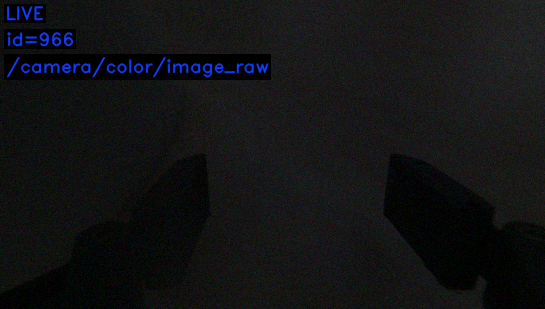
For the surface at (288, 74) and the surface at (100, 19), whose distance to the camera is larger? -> surface at (288, 74)
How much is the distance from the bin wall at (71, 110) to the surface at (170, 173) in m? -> 0.059
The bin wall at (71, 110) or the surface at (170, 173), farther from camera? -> bin wall at (71, 110)
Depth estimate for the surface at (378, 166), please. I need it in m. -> 0.149
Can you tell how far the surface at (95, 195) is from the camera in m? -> 0.134
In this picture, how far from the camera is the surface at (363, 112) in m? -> 0.166
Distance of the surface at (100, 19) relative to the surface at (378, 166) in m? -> 0.144
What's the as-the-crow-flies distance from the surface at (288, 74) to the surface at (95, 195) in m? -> 0.130
